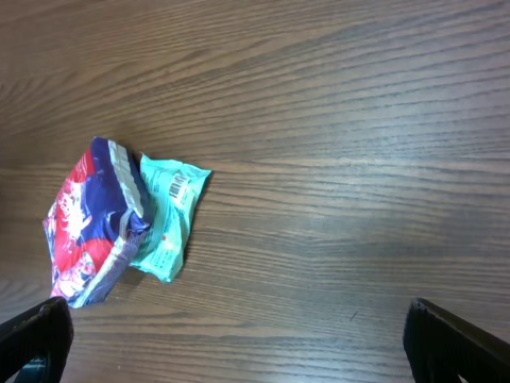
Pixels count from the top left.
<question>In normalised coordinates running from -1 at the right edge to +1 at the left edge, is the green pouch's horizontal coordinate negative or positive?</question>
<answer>positive</answer>
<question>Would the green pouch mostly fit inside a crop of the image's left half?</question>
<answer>yes</answer>
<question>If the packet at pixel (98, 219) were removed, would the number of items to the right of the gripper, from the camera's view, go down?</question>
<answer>no</answer>
